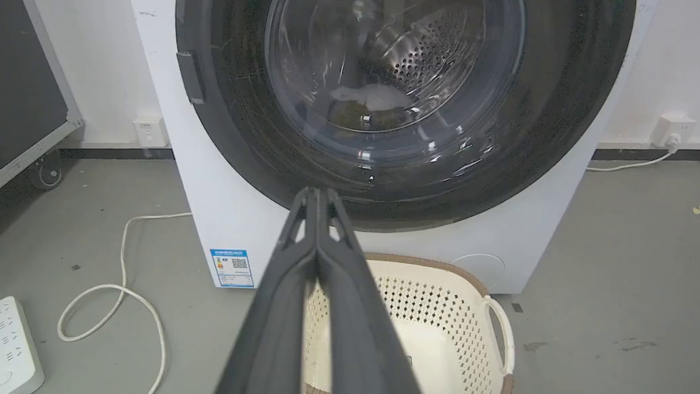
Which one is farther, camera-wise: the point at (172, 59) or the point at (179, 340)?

the point at (179, 340)

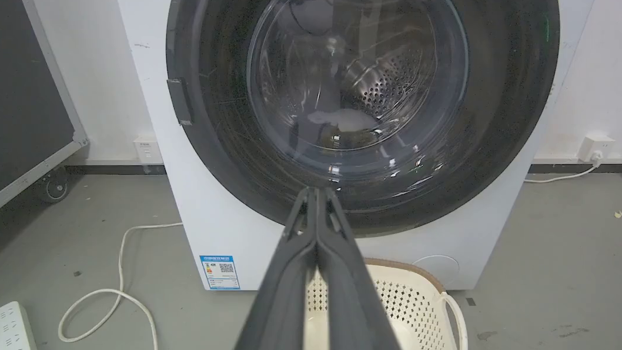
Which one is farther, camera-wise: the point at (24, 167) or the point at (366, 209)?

the point at (24, 167)

